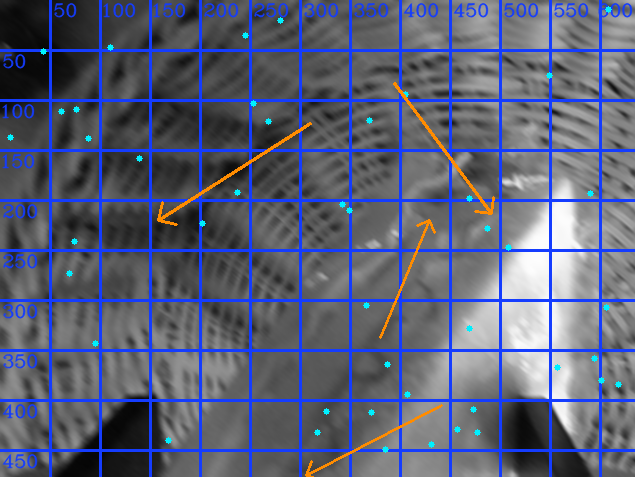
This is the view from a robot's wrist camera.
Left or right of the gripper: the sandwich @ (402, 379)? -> Looks like right.
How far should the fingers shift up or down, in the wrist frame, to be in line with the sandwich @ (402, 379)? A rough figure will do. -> The sandwich @ (402, 379) is 24 millimetres up.
